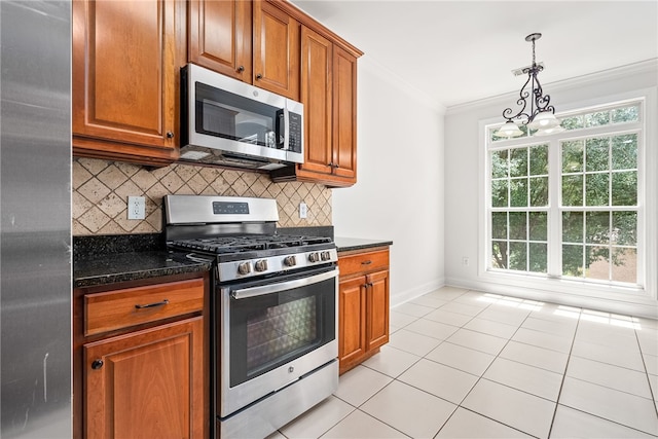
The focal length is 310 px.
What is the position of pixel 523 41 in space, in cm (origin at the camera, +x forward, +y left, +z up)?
(292, -184, 168)

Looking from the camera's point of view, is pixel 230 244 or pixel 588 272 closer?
pixel 230 244

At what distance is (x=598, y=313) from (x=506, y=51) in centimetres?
312

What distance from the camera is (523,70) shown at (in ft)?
10.3

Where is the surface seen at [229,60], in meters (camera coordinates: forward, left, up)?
(1.76, 0.56, 0.90)

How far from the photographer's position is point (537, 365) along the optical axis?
2.34 metres

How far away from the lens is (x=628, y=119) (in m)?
3.57

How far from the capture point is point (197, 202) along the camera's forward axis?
189 centimetres

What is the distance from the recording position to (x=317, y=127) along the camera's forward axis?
2.30 m

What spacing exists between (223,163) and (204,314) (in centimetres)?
101

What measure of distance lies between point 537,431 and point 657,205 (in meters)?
3.26

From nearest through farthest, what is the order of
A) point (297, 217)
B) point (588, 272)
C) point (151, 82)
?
point (151, 82)
point (297, 217)
point (588, 272)

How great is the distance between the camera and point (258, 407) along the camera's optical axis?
1.51 metres

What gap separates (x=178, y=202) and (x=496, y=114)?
14.5 feet

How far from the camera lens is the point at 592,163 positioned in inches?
149

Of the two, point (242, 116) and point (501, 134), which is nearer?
point (242, 116)

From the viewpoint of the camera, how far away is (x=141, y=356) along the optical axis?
119cm

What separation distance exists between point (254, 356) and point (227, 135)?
1.16 meters

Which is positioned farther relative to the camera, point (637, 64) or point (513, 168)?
point (513, 168)

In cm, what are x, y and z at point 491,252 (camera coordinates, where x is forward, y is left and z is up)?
(459, -241, -49)

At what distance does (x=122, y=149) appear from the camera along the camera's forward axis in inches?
55.8

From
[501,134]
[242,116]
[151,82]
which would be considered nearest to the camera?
[151,82]

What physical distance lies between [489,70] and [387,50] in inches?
52.1
